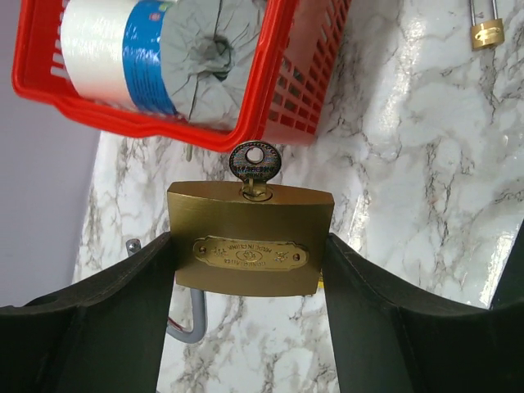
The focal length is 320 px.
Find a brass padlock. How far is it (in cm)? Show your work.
Pixel: (250, 237)
Endpoints: (169, 219), (331, 219)
Size in the image = 331 - 169 = 162 px
True size: about 6.6 cm
Distance from the camera = focal length * true size / size in the image = 320 * 6.6 / 162 = 13.0 cm
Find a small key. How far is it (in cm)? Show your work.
Pixel: (255, 171)
Endpoints: (244, 196), (261, 142)
Size in the image = sqrt((261 - 244)^2 + (196 - 142)^2) = 57 px
True size: about 2.2 cm
Distance from the camera = focal length * true size / size in the image = 320 * 2.2 / 57 = 12.4 cm
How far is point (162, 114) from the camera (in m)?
0.34
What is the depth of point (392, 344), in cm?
6.7
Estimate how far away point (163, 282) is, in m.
0.12
